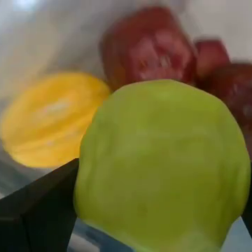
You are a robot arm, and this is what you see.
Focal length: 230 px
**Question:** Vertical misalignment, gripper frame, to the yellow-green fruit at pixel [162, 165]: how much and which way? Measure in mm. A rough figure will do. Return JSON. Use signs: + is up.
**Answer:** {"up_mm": 18}

